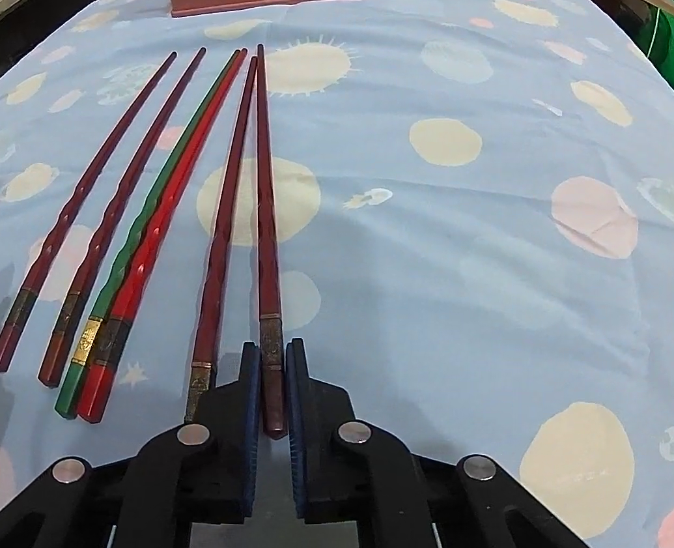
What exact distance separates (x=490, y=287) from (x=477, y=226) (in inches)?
1.06

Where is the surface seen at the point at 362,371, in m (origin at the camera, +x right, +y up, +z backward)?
(0.008, -0.031, -0.125)

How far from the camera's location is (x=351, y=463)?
0.075 metres

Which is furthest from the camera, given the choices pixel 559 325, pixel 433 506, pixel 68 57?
pixel 68 57

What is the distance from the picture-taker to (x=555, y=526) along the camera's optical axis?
5.5 cm

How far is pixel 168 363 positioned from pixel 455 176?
137mm

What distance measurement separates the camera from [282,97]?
0.665ft

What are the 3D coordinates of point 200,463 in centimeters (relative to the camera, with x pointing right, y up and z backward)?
(-2.6, -3.8, -7.0)

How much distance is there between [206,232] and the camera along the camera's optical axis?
15.6cm

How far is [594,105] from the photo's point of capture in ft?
0.657

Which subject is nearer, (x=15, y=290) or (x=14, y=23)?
(x=15, y=290)

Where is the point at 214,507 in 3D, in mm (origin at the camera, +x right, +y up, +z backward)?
(-21, -44, -64)

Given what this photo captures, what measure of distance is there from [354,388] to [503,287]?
65mm

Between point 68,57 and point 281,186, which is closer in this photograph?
point 281,186

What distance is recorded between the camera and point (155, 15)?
30.4cm

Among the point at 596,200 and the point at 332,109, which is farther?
the point at 332,109

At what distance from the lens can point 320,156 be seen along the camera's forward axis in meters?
0.177

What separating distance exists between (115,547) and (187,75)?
0.835ft

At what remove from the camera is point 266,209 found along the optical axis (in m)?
0.159

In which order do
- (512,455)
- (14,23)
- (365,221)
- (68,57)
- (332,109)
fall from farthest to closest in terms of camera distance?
(14,23)
(68,57)
(332,109)
(365,221)
(512,455)

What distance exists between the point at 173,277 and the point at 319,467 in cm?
10.0

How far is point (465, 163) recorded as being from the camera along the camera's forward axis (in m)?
0.171

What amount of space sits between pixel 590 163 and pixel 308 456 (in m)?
0.190
